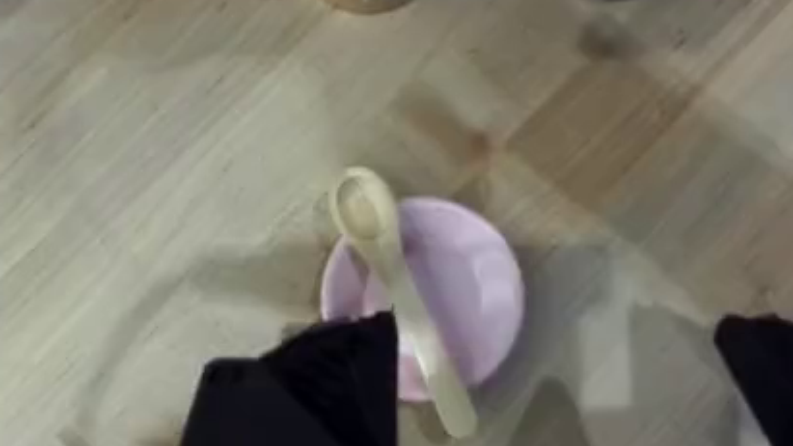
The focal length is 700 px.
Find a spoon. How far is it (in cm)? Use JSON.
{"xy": [359, 197], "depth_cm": 27.4}
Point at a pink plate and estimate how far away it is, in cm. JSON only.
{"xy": [458, 253], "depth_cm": 28.3}
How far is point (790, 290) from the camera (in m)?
0.294
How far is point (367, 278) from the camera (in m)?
0.279
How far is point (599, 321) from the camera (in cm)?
28.9
